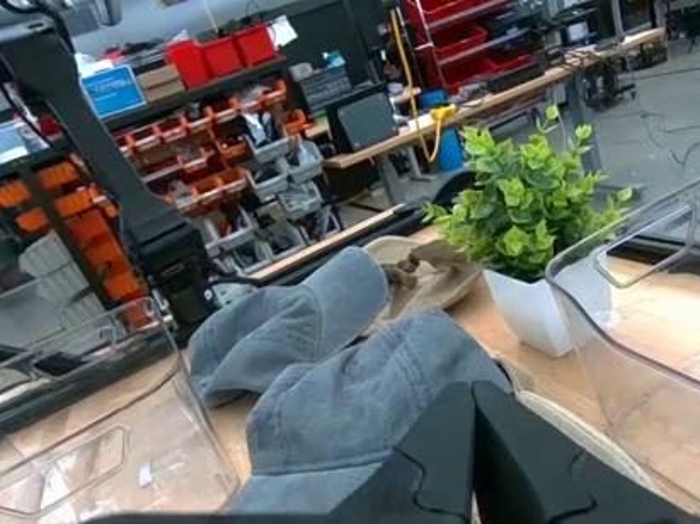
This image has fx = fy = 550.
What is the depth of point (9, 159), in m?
2.571
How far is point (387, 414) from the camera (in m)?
0.296
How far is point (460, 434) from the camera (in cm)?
7.9
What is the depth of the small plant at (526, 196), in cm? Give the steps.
True size ~ 9.7 cm
Opposite edges: (474, 128), (565, 247)
Apparent size = sqrt((565 - 474)**2 + (247 - 128)**2) = 150 px
Distance = focal length * true size / apparent size = 550 * 9.7 / 150 = 35.6 cm
